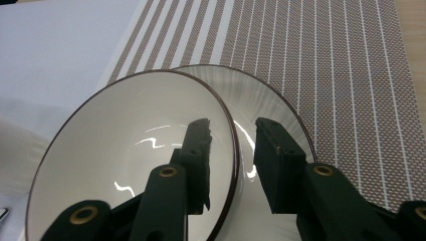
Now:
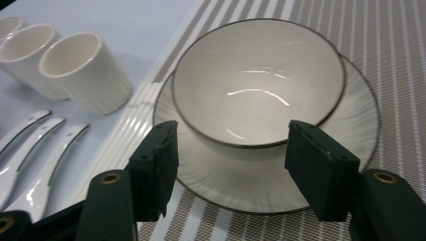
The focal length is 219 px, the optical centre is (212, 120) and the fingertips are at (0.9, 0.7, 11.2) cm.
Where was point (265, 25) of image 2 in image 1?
[167, 79]
